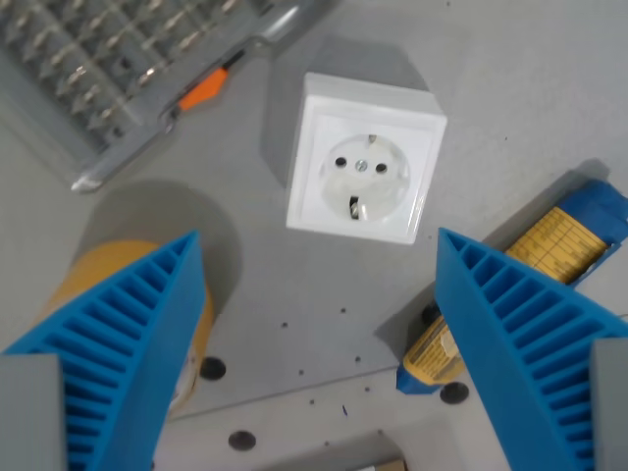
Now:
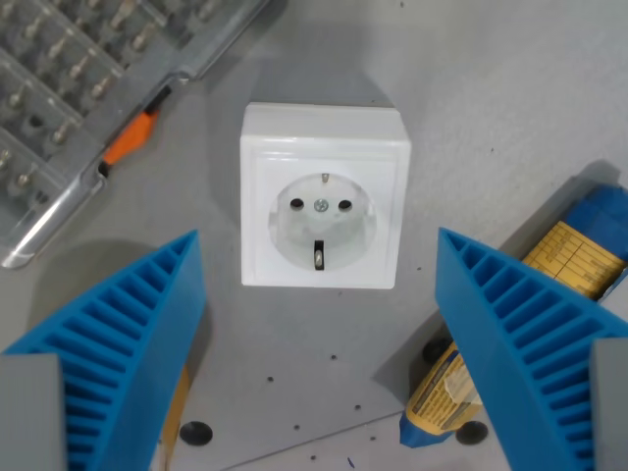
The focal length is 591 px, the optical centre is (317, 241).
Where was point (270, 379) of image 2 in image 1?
[284, 324]
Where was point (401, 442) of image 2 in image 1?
[397, 387]
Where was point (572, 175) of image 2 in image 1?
[569, 168]
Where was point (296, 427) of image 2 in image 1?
[301, 372]
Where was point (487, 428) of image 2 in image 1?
[469, 390]
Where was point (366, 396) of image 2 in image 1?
[366, 350]
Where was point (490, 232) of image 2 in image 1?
[494, 211]
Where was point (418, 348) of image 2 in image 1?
[418, 310]
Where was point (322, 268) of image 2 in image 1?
[357, 218]
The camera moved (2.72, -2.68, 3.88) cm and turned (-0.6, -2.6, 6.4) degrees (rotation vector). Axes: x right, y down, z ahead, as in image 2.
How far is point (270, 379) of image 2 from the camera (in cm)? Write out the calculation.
In image 1: (284, 324)
Lens distortion: small
Without the rotation = (284, 324) rotated by (0.6, 2.6, -6.4) degrees = (320, 319)
Disparity in y = 319 - 379 = -60 px
Pixels from centre = 319 - 241 = 78 px
Depth = (focal length * move down - pixels from centre * move ahead) / disparity = (591 * (-2.68) - 78 * 3.88) / (-60) = (-1583.88 - 302.64) / (-60) = -1886.52 / (-60) = 31.4 cm
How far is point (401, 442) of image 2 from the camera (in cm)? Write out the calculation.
In image 1: (397, 387)
Lens distortion: small
Without the rotation = (397, 387) rotated by (0.6, 2.6, -6.4) degrees = (440, 370)
Disparity in y = 370 - 442 = -72 px
Pixels from centre = 370 - 241 = 129 px
Depth = (focal length * move down - pixels from centre * move ahead) / disparity = (591 * (-2.68) - 129 * 3.88) / (-72) = (-1583.88 - 500.52) / (-72) = -2084.4 / (-72) = 29.0 cm
